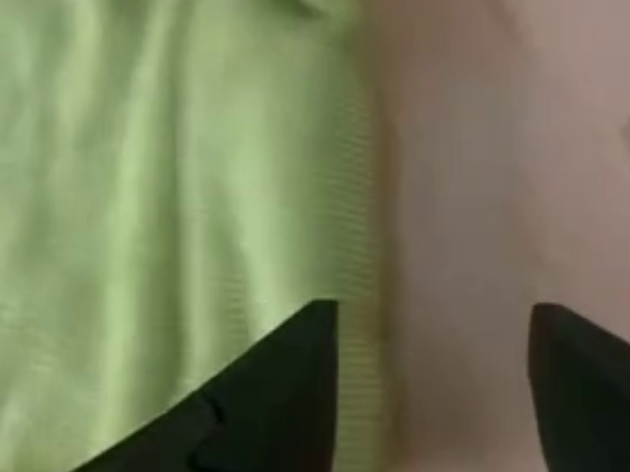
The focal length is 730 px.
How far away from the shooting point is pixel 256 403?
7.4 cm

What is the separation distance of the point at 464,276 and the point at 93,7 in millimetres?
118

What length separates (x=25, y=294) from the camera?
0.196 meters

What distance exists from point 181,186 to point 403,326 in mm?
64

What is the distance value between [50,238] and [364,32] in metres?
0.096

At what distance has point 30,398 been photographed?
193mm

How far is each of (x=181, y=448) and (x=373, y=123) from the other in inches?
4.88

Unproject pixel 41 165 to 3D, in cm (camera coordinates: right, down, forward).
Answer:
(-7.1, -1.9, 19.9)

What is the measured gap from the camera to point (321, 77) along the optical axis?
171 mm

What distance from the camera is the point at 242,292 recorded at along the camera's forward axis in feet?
0.565

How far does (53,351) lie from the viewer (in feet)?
0.630

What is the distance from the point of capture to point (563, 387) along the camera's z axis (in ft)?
0.293

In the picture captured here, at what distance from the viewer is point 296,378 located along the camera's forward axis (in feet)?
0.260

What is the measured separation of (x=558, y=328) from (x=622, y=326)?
0.069 m

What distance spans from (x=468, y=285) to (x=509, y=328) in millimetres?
13

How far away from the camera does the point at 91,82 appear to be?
19.5cm

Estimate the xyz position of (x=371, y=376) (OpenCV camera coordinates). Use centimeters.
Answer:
(1.3, 3.1, 16.1)

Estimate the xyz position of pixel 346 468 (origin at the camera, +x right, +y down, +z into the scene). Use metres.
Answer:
(0.007, 0.049, 0.155)
